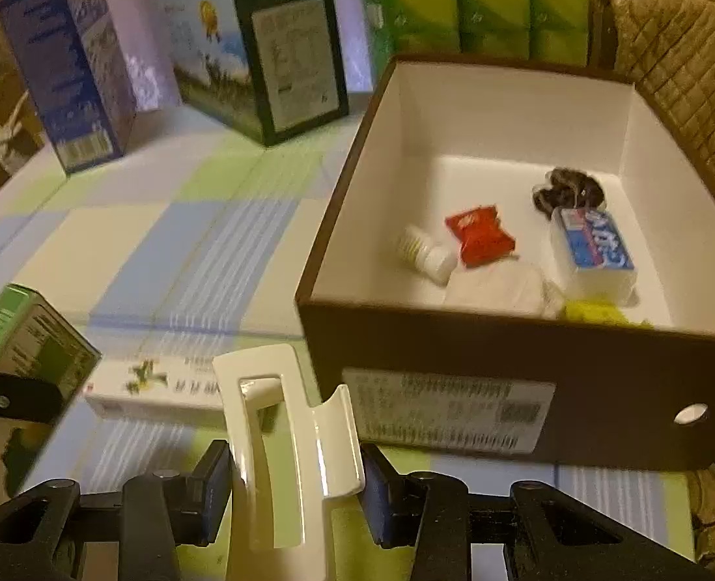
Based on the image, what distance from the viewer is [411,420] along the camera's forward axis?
24.9cm

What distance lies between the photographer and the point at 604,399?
0.208 m

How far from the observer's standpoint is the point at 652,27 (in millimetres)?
472

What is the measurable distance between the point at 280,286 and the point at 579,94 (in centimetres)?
34.6

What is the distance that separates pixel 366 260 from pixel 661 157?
27.9 cm

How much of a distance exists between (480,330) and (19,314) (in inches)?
7.83

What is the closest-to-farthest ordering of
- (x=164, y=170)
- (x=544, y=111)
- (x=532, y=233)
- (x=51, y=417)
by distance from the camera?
1. (x=51, y=417)
2. (x=532, y=233)
3. (x=544, y=111)
4. (x=164, y=170)

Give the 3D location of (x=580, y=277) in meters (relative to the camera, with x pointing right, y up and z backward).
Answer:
(0.164, 0.012, -0.332)

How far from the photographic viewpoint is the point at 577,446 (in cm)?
23.9

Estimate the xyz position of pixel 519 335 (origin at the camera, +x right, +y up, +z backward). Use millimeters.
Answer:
(66, -17, -191)

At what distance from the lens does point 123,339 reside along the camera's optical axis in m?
0.359

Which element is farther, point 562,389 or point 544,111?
point 544,111

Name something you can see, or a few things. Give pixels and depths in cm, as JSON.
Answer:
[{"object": "milk carton", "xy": [263, 50], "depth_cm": 48.7}, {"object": "brown box", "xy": [543, 382], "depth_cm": 20.8}, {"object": "green box", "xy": [28, 356], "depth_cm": 18.3}, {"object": "white medicine box", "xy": [159, 389], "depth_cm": 28.9}]

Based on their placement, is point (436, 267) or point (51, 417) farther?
point (436, 267)

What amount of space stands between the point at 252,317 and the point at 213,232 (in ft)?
0.420

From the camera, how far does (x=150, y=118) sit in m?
0.699

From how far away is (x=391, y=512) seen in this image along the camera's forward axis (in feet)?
0.311

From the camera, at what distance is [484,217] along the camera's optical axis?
1.288ft
